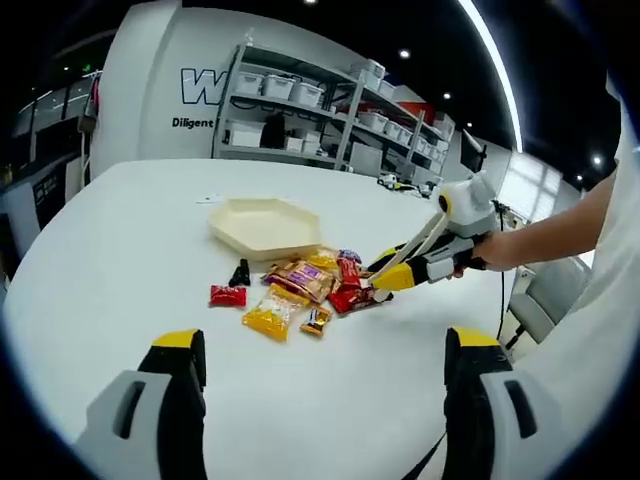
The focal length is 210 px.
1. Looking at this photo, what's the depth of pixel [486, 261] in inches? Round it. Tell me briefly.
It's about 9 in away.
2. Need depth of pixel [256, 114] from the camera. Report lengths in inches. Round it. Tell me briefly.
Maybe 88 in.
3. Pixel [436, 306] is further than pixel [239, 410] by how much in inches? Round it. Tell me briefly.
8 in.
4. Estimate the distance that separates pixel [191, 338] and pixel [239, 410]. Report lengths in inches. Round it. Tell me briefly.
roughly 4 in
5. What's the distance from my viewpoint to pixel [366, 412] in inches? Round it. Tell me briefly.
Maybe 6 in.
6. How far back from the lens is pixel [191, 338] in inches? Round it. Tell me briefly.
Its depth is about 3 in.
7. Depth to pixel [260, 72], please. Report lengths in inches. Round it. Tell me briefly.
Close to 75 in.
